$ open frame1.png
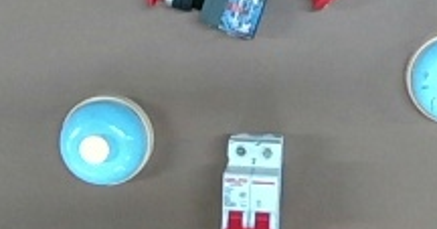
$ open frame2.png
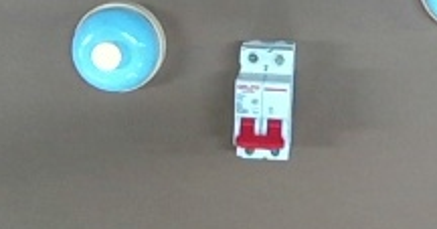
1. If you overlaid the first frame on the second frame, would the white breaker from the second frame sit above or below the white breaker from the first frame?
above
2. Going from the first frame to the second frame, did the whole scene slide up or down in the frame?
up
